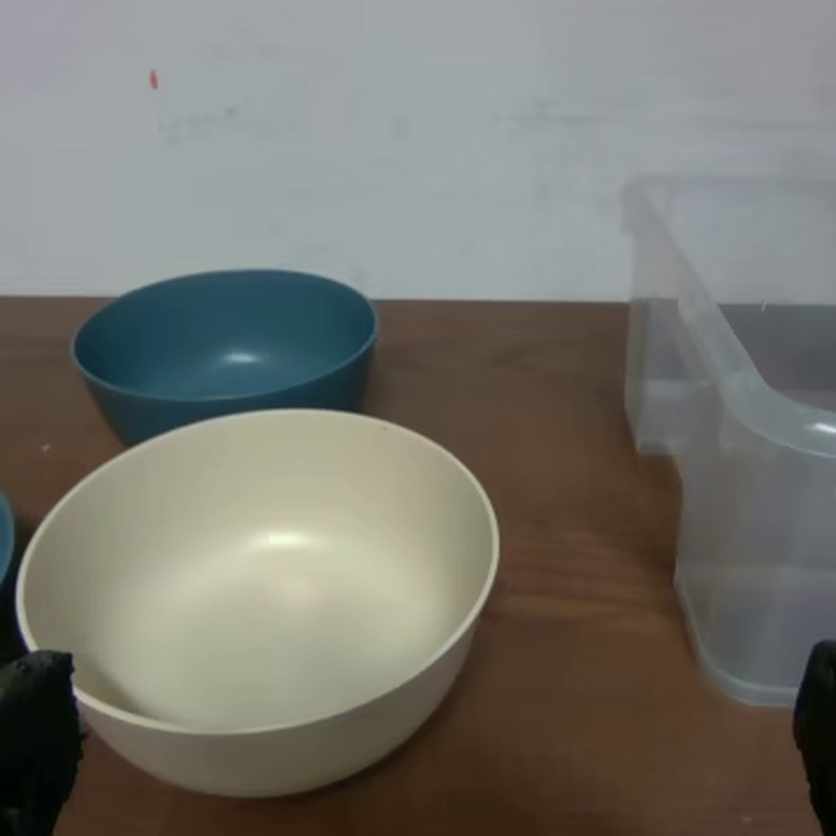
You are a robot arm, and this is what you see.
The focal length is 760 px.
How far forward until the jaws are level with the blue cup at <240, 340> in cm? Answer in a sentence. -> In the pointing direction, the distance still to close between the jaws and the blue cup at <240, 340> is 38.5 cm.
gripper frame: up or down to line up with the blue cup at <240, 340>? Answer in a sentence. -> To aim directly at the blue cup at <240, 340>, the end effector must shift, in its own frame, down.
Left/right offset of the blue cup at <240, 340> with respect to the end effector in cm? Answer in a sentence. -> To be in line with the blue cup at <240, 340>, the fingertips should slide 11.7 cm left.
